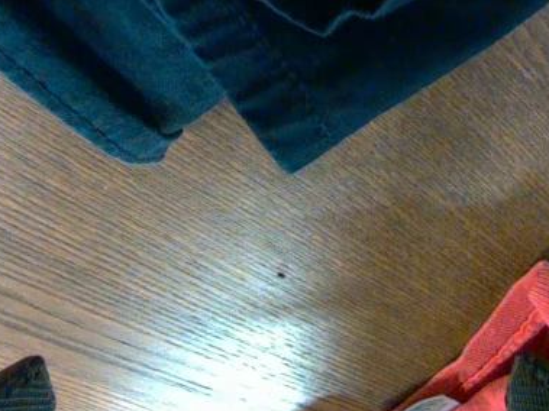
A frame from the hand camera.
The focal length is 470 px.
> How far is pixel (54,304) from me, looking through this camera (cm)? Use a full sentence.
Looking through the camera, pixel (54,304) is about 15.7 cm away.
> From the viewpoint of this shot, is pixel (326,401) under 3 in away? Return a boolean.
False
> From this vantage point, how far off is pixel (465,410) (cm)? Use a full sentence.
Along the camera's viewing axis, pixel (465,410) is 19.0 cm out.
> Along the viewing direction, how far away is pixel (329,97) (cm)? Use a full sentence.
Relative to the camera, pixel (329,97) sits at a depth of 8.6 cm.
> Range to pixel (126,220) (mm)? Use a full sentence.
Pixel (126,220) appears at a camera distance of 145 mm.
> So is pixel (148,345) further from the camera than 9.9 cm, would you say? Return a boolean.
True
